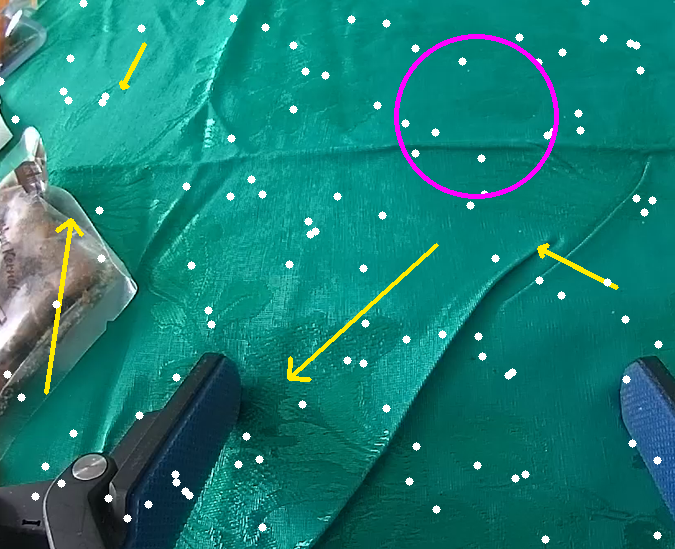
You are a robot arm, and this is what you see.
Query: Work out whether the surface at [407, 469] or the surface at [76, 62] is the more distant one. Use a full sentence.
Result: Depth comparison of the surface at [407, 469] and the surface at [76, 62]: the farther is the surface at [76, 62].
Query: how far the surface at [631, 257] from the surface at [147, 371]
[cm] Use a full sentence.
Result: As the crow flies, the surface at [631, 257] to the surface at [147, 371] is 13.9 centimetres.
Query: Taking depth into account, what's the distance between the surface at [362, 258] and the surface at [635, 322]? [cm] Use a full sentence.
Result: The Euclidean distance from the surface at [362, 258] to the surface at [635, 322] measures 7.7 centimetres.
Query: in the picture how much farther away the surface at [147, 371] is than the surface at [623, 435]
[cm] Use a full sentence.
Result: The depth of the surface at [147, 371] exceeds that of the surface at [623, 435] by 3.0 centimetres.
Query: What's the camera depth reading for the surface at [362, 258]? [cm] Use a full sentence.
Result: Measured from the camera, the surface at [362, 258] is 14.1 centimetres away.
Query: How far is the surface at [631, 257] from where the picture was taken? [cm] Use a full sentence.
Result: The picture puts the surface at [631, 257] at a depth of 12.6 centimetres.
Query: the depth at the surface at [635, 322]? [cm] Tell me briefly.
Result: The surface at [635, 322] sits 11.6 centimetres from the camera.
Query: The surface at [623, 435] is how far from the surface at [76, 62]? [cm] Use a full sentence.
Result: The distance from the surface at [76, 62] to the surface at [623, 435] is 29.0 centimetres.
